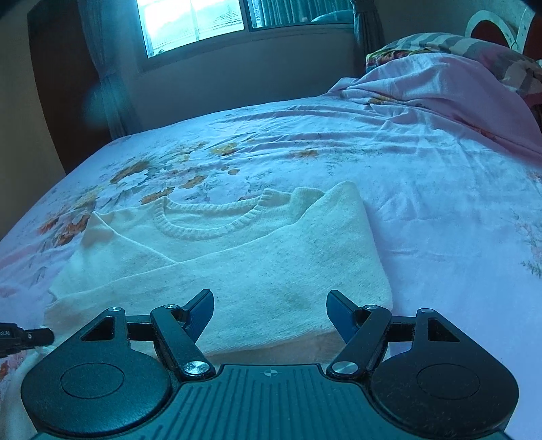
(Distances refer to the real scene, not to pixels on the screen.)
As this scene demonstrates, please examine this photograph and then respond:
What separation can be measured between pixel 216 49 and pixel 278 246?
1.813 meters

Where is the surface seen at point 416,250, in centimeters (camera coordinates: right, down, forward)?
(14.1, 1.6, 21.6)

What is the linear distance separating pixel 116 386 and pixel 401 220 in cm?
28.1

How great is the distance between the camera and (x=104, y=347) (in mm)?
56

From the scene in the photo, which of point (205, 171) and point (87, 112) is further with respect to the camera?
point (87, 112)

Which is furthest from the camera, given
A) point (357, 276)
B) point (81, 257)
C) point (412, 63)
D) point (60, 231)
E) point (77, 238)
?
point (412, 63)

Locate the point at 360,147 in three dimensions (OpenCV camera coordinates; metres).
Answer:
(0.165, -0.158, 0.423)

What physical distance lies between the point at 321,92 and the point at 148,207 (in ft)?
5.393

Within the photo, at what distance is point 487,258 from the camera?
18.7 cm

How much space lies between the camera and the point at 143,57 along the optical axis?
4.693ft

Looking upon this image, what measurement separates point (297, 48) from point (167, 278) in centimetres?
180.1

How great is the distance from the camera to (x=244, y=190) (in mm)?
366

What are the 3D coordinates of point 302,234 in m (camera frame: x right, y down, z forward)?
(0.033, 0.000, 0.261)

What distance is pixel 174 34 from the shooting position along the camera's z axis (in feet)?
4.730

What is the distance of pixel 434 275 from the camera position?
0.189 m

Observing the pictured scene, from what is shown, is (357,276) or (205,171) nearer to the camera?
(357,276)

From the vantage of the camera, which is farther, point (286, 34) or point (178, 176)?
point (286, 34)

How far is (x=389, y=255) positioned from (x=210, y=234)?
0.198 metres

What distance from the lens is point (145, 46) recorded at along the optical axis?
4.539 feet

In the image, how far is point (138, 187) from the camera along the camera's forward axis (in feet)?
1.518

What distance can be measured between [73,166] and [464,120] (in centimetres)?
294.5

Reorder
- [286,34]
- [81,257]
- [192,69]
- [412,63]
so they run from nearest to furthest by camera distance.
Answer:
[81,257] → [412,63] → [286,34] → [192,69]

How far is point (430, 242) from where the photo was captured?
22.0 cm
